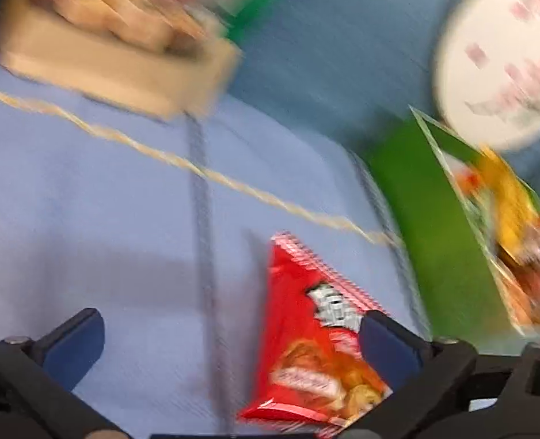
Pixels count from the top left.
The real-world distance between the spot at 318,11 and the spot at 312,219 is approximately 15.8 cm.
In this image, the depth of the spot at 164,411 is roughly 14.8 cm.
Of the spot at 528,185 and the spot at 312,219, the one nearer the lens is the spot at 312,219.
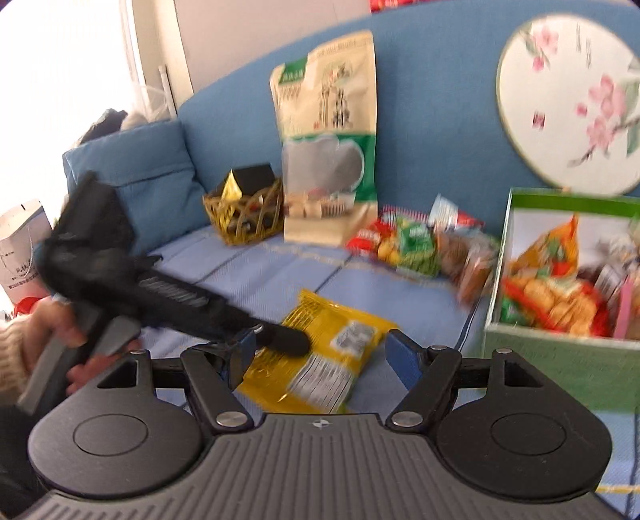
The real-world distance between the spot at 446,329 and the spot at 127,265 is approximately 23.1 cm.
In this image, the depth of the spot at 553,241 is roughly 20.4 cm.
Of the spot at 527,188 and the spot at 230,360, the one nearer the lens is the spot at 230,360.
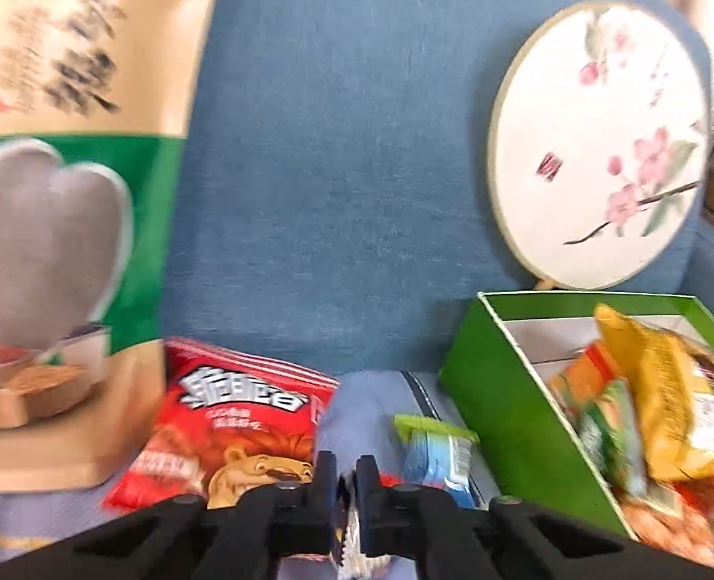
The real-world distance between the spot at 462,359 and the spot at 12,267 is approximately 23.5 cm.
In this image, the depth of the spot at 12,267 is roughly 13.1 cm.
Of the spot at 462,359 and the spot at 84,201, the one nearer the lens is the spot at 84,201.
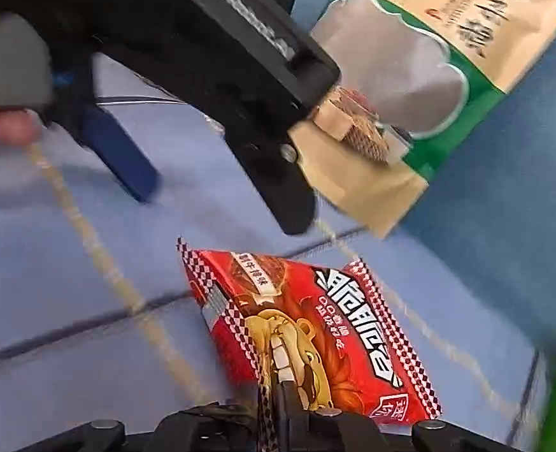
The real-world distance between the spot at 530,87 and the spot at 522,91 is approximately 0.8 cm.
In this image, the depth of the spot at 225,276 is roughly 17.9 cm.
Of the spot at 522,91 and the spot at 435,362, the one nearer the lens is the spot at 435,362.
